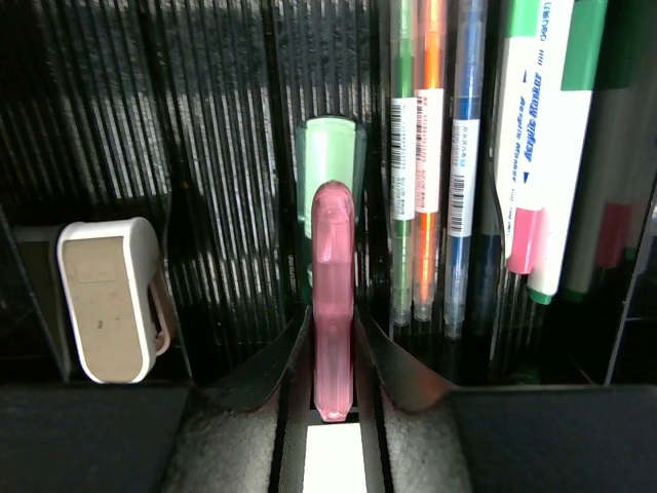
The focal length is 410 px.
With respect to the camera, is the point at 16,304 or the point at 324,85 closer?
the point at 324,85

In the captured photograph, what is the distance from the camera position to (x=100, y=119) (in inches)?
6.17

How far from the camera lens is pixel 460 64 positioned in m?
0.15

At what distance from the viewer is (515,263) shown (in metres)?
0.18

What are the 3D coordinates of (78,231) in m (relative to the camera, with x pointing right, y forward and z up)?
(-0.097, 0.151, 0.008)

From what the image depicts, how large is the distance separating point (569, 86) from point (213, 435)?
16.6 centimetres

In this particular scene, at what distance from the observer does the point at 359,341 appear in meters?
0.12

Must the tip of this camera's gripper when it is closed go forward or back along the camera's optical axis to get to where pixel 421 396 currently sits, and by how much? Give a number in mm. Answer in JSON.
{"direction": "back", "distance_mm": 78}

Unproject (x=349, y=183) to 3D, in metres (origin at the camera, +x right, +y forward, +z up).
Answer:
(0.005, 0.159, 0.027)

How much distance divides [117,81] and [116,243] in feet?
0.20

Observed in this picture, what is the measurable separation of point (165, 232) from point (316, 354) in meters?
0.09

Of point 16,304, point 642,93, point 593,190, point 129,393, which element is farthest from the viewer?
point 16,304

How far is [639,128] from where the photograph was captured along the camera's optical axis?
5.40 inches

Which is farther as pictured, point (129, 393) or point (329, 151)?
point (329, 151)

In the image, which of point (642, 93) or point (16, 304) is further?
point (16, 304)

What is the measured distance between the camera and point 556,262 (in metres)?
0.18

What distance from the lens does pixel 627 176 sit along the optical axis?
143 mm

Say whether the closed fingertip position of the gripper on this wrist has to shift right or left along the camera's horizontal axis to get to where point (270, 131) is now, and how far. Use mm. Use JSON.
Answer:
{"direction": "left", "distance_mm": 25}

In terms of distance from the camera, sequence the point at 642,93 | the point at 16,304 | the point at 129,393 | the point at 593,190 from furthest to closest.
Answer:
the point at 16,304 → the point at 593,190 → the point at 642,93 → the point at 129,393

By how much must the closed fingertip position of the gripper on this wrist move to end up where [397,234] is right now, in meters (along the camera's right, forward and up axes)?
(0.027, 0.024, 0.026)

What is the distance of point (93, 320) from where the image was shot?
0.499 ft

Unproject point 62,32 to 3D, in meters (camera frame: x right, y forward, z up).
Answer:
(-0.099, 0.145, 0.080)

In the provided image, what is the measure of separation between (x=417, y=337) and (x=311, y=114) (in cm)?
11.3

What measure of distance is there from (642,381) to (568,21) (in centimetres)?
14.4

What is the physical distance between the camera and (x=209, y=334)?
0.640 ft

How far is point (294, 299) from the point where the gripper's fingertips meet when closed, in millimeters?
45

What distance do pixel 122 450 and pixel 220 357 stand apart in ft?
0.58
